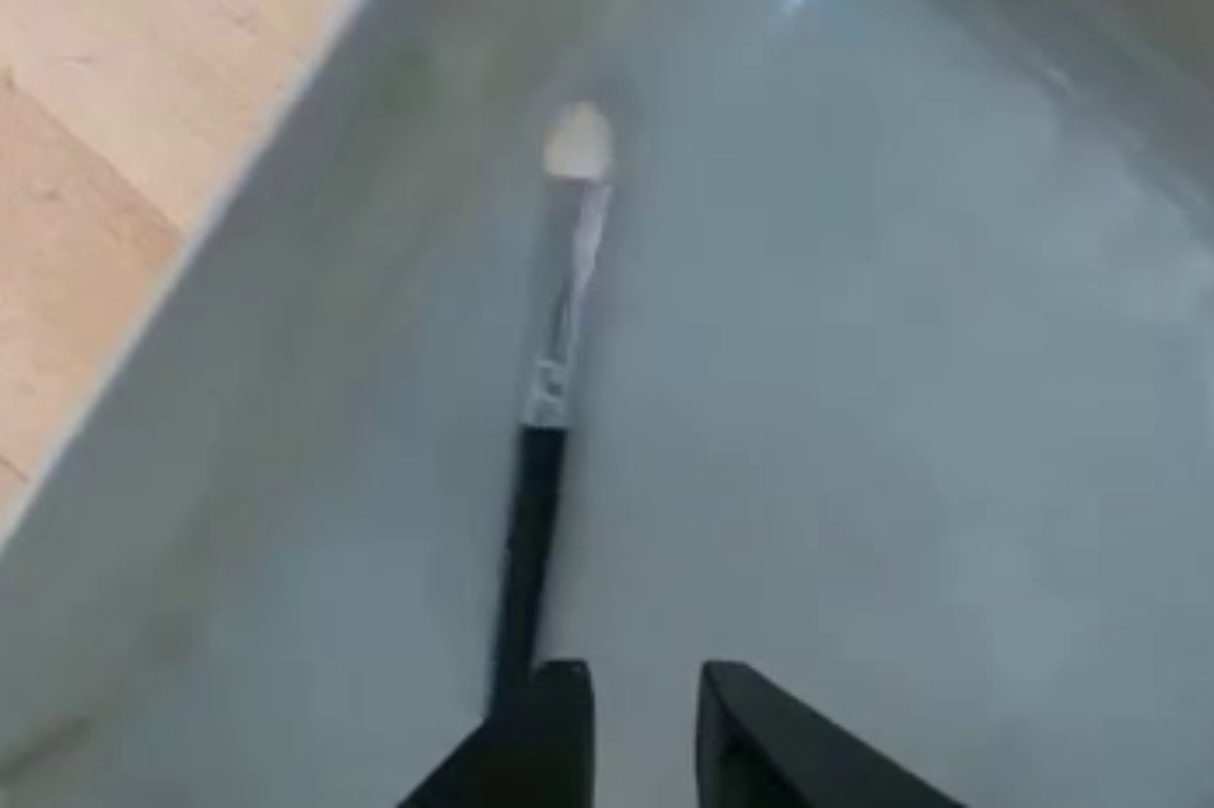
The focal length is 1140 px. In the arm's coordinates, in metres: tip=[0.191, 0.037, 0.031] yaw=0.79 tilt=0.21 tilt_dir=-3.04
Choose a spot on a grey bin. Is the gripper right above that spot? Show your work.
Grey bin: at (1065, 372)
Where the gripper would land: (673, 580)
Error right in the picture ≈ 0.047 m
Error up in the picture ≈ 0.028 m
Picture right, in the arm's axes = (cos(yaw), sin(yaw)) = (cos(0.79), sin(0.79)) = (0.704, 0.710)
Picture up, in the arm's axes = (-sin(yaw), cos(yaw)) = (-0.710, 0.704)
Move = error right · picture right + error up · picture up = 0.047 · (0.704, 0.710) + 0.028 · (-0.710, 0.704) = (0.013, 0.053) m
Target = tip + move = (0.191, 0.037) + (0.013, 0.053) = (0.204, 0.090) m
Length of the move = √(0.013² + 0.053²) = 0.055 m
Lined up (within 0.02 m)? 0.055 ≥ 0.02, so no
